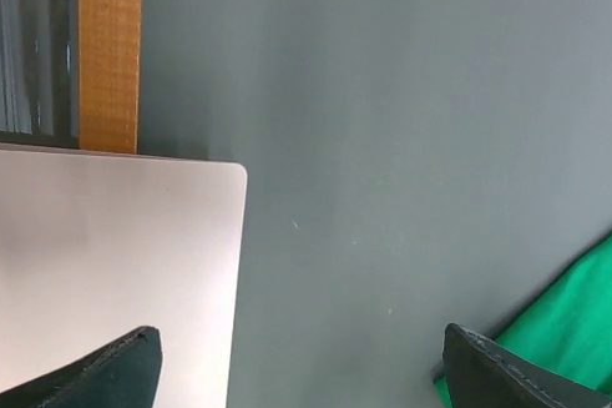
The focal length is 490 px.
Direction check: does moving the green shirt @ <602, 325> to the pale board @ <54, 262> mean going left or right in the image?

Left.

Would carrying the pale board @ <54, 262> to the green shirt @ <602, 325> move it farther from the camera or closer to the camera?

Farther.

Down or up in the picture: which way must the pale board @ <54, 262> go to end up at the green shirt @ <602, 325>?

Down.

